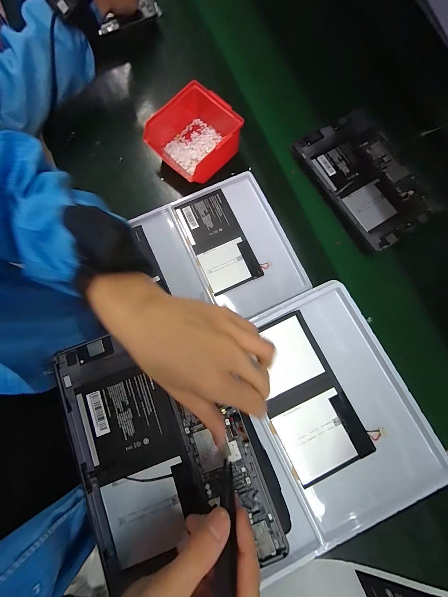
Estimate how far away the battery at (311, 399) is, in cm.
28.4
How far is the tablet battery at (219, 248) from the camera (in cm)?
42.3
